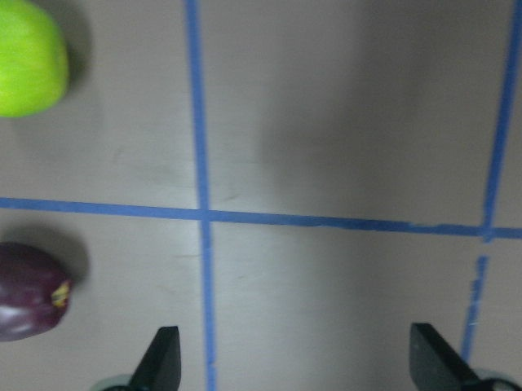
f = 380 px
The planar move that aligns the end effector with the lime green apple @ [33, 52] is 15.5 cm left and 13.8 cm up.
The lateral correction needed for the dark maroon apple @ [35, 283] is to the left.
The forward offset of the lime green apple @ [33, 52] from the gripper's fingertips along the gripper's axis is 8.7 cm.
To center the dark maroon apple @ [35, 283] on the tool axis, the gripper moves 18.8 cm left and 2.3 cm down.
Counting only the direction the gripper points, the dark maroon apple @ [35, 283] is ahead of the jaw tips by 12.6 cm.
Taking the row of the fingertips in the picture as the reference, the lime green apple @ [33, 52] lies above it.
